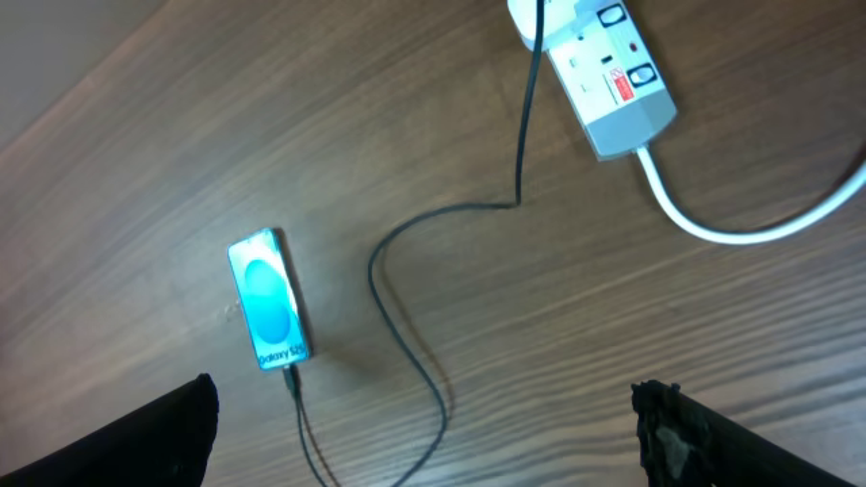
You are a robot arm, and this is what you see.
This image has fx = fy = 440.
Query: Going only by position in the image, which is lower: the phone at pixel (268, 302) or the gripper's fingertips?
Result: The gripper's fingertips
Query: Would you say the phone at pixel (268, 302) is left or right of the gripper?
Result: Left
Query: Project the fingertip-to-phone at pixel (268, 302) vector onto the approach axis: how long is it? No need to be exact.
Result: 33 centimetres
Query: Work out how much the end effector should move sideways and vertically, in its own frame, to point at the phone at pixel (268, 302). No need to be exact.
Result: Left 18 centimetres; down 19 centimetres
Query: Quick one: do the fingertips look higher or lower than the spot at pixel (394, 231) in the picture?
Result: Lower
